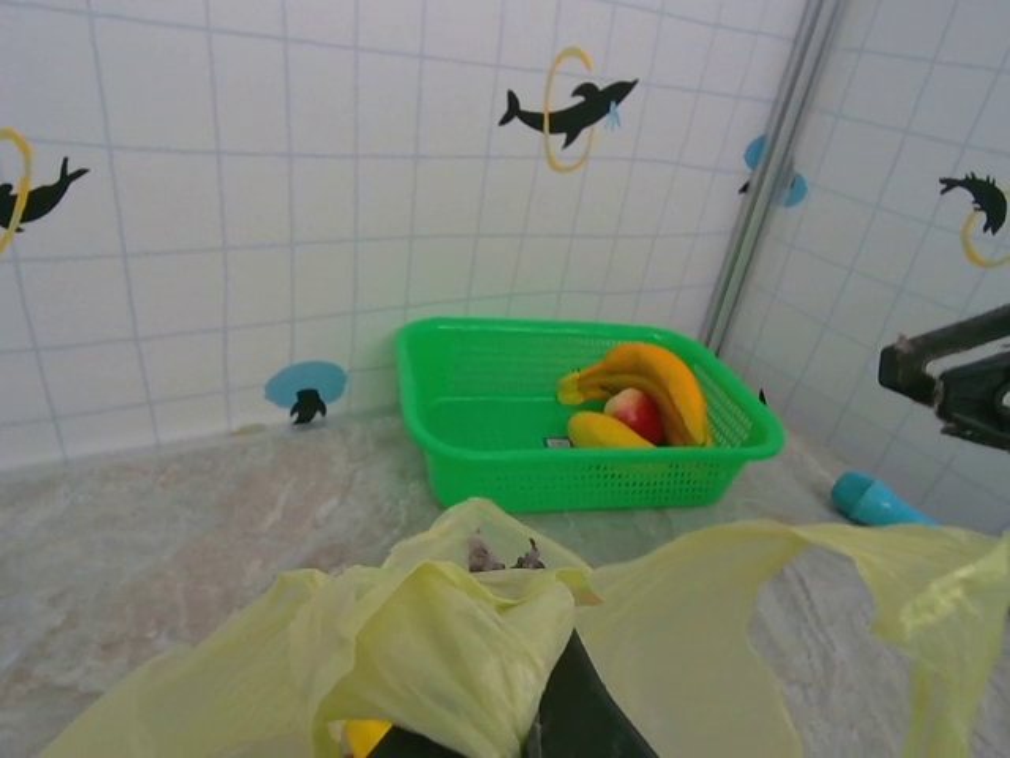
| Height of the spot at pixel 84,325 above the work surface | 0.124 m |
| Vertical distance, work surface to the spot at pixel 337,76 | 0.343 m |
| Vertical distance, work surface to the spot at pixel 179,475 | 0.000 m |
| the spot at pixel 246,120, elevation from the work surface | 0.303 m |
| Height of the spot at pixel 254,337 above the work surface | 0.094 m |
